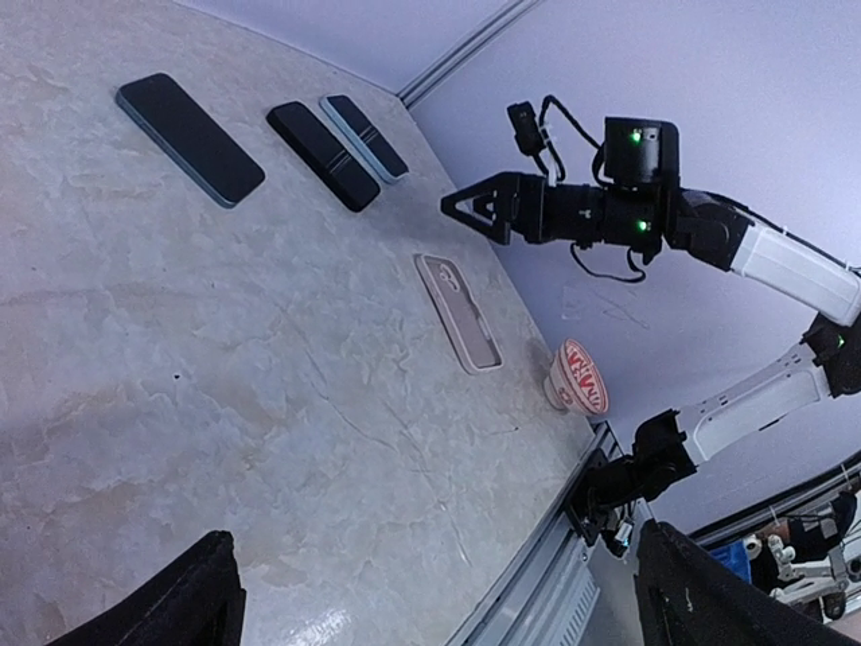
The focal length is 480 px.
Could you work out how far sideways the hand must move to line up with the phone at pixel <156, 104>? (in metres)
0.227 m to the left

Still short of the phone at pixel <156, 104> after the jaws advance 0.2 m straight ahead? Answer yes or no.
yes

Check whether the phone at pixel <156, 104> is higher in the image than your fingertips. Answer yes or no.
yes

